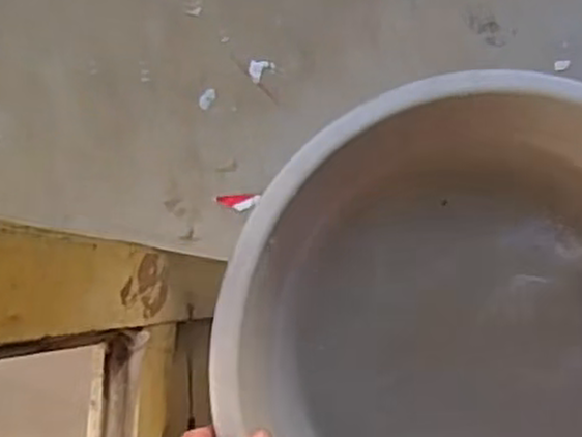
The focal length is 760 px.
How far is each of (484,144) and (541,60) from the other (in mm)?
692

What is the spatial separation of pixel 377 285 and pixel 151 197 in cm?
70.4

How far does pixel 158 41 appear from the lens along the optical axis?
4.047 feet

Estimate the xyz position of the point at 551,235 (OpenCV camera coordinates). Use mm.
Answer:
(202, 13, 563)

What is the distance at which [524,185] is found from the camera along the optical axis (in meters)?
0.540

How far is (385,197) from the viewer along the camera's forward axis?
560 millimetres

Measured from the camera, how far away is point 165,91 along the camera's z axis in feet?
4.038

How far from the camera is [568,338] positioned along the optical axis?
1.798ft

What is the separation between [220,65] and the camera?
1.222 m

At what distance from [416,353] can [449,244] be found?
8.6cm

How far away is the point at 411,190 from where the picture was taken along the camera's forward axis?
0.558m

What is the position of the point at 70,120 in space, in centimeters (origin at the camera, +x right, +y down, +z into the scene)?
(-33.9, -15.8, 125.7)

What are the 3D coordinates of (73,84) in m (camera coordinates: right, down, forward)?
(-0.338, -0.216, 1.257)

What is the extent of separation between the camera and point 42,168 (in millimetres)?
1254

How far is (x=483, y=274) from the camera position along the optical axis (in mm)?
562

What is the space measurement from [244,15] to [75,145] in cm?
33.5
